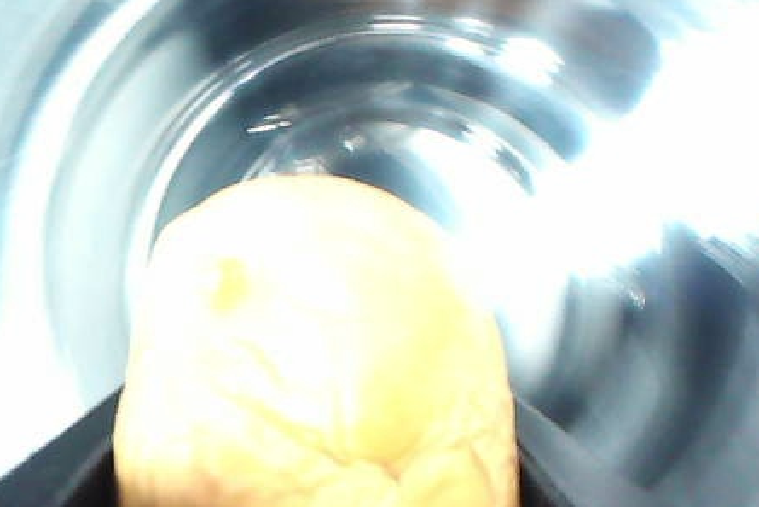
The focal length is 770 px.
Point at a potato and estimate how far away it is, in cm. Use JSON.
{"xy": [319, 400], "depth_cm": 8.2}
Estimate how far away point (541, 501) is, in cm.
8.6
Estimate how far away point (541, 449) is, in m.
0.096
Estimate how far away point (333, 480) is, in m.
0.080
